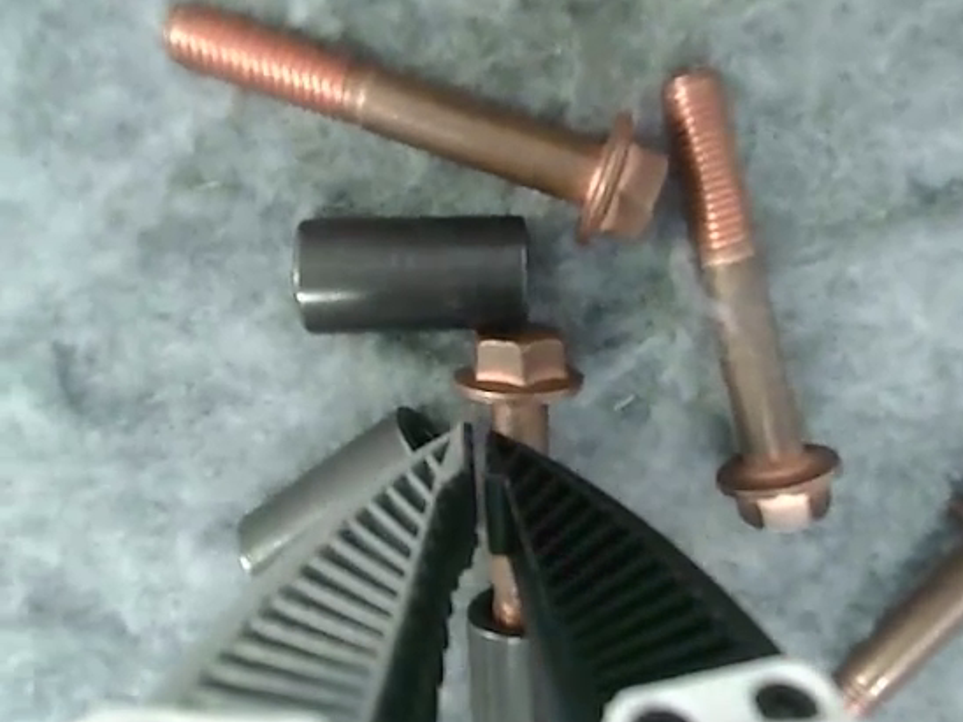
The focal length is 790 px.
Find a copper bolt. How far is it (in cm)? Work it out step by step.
Position in the image: (615, 178)
Edge pixels: (228, 12), (656, 199)
Span in pixels = sqrt((656 - 228)^2 + (199 - 12)^2) = 467 px
Actual span ≈ 6.8 cm
Depth = focal length * actual span / span in pixels = 790 * 6.8 / 467 = 11.5 cm
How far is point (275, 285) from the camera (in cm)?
12.9
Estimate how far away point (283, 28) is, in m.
0.12
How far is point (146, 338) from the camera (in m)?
0.13
